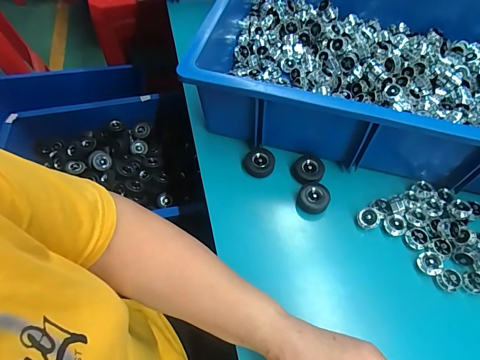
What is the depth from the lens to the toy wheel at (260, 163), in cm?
41.4
